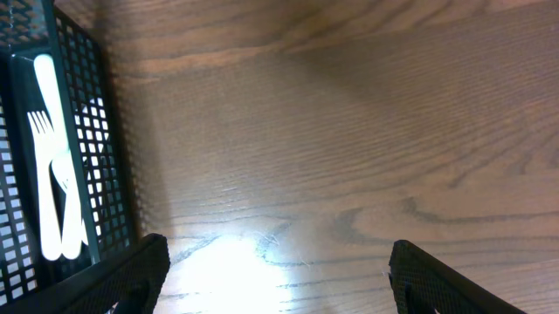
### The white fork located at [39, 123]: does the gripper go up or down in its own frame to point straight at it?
down

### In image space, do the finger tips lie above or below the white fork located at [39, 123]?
below

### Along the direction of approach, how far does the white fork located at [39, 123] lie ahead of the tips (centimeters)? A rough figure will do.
21

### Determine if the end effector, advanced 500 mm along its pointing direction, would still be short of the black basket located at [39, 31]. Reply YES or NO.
NO

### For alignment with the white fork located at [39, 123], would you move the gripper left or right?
left

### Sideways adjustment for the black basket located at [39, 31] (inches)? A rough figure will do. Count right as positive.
-10

